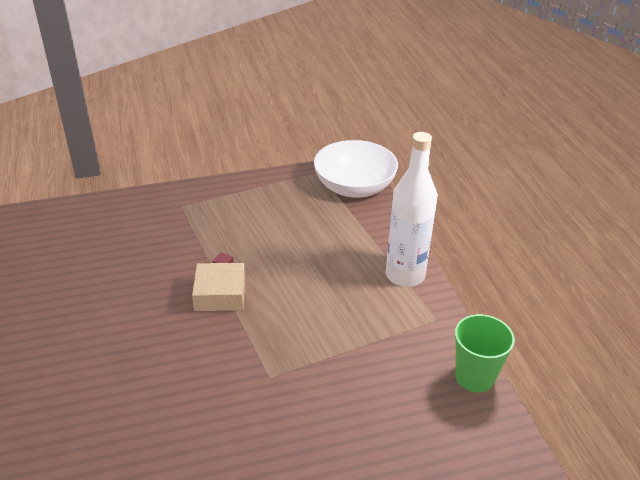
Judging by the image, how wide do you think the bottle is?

Something like 0.07 m.

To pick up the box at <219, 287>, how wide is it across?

The box at <219, 287>: about 0.09 m.

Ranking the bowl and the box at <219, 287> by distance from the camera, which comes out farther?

Looks like the bowl.

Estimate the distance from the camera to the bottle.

About 1.24 m from the camera.

